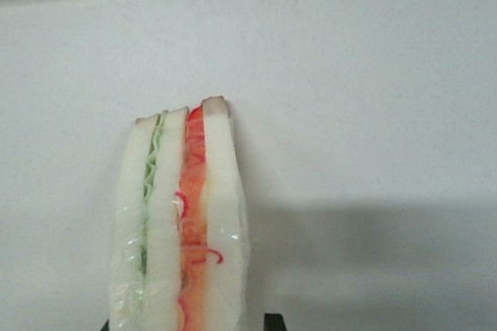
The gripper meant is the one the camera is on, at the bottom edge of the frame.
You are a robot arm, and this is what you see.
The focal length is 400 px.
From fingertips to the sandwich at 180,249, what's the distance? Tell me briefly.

The sandwich at 180,249 sits 4.5 centimetres from the gripper's fingertips.

